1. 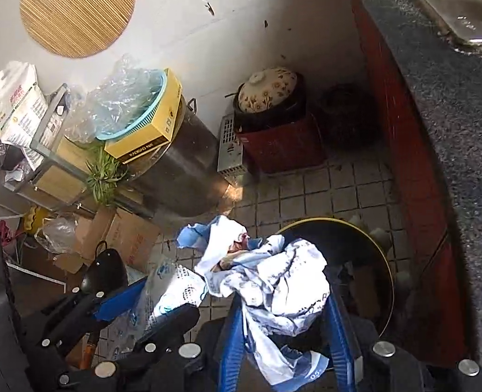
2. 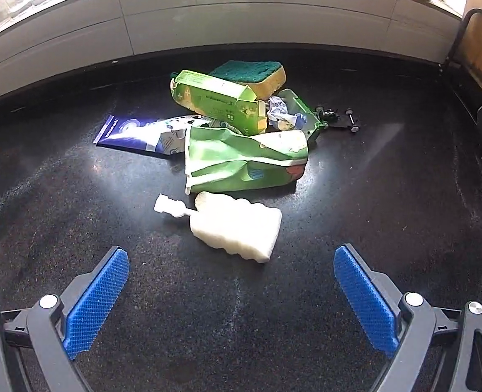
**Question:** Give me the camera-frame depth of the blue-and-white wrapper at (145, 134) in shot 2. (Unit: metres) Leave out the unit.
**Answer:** 0.299

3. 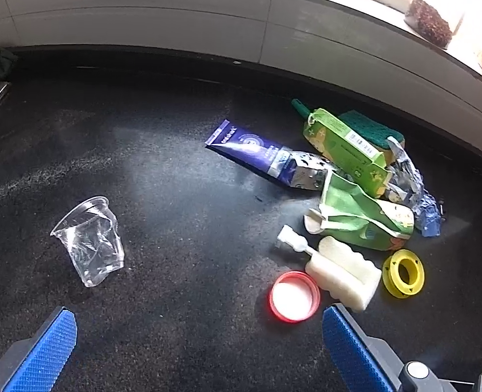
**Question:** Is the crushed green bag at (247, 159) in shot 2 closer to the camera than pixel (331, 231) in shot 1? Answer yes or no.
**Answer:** yes

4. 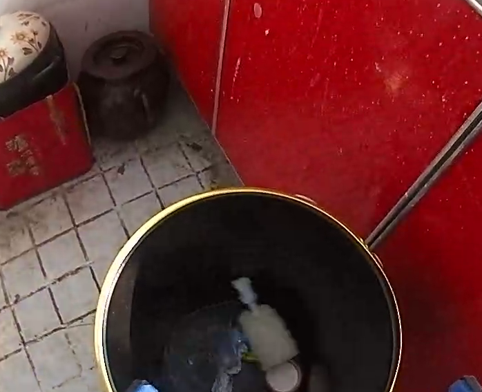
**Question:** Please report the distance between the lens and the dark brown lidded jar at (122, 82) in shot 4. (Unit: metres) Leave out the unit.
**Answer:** 0.841

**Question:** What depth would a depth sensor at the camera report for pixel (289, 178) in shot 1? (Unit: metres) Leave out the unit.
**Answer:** 1.117

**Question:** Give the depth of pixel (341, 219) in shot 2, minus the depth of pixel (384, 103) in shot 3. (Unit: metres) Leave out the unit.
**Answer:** -0.174

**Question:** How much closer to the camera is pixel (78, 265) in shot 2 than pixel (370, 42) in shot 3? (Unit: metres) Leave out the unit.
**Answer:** 0.132

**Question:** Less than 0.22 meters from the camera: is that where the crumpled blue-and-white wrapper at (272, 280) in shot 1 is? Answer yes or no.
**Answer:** yes

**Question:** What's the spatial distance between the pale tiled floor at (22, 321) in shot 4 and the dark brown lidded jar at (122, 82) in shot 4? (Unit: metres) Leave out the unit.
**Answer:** 0.523

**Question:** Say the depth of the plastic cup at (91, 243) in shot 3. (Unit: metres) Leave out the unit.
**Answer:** 0.291

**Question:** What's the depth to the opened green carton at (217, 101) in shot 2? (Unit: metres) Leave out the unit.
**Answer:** 0.273

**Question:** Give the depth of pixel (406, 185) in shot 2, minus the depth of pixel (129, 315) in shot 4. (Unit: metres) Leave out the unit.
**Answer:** -0.069

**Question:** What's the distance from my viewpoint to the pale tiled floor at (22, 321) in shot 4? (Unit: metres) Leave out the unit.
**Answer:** 0.763

